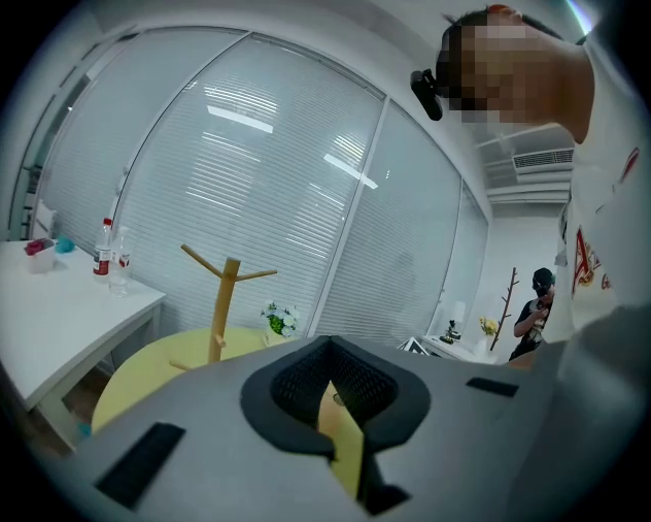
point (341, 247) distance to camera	0.758 meters
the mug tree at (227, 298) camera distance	0.211 meters
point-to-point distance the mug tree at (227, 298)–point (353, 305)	0.723 meters
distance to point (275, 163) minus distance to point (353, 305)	-0.221 meters
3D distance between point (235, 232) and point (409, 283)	1.064 meters
